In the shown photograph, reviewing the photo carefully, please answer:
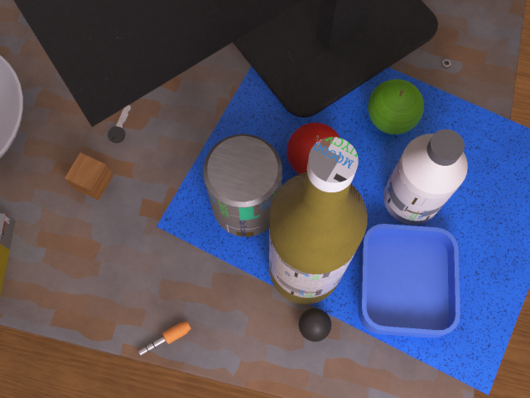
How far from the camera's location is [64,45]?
19.19 inches

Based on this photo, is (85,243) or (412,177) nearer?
(412,177)

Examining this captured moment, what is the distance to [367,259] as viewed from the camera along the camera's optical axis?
0.64m

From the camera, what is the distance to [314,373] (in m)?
0.63

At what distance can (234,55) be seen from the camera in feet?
2.45

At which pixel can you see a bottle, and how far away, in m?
(426, 177), 0.572 m

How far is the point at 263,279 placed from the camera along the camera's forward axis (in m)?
0.66

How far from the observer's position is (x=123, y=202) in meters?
0.69

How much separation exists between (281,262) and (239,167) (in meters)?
0.11

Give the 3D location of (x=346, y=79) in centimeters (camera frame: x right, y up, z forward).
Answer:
(9.5, 13.9, 72.3)

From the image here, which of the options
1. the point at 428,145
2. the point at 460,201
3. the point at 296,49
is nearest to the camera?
the point at 428,145

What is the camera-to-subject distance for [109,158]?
2.307ft

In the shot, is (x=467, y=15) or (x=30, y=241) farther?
(x=467, y=15)

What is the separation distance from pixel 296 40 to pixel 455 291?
34.0 cm

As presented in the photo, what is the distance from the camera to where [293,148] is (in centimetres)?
65.5

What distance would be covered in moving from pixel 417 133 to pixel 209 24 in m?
0.27

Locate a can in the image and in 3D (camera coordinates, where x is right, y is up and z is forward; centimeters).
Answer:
[243,183], at (-2.0, 1.4, 57.5)

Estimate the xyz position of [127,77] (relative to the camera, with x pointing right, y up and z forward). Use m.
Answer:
(-0.127, 0.112, 0.576)

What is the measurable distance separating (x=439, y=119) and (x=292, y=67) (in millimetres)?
180
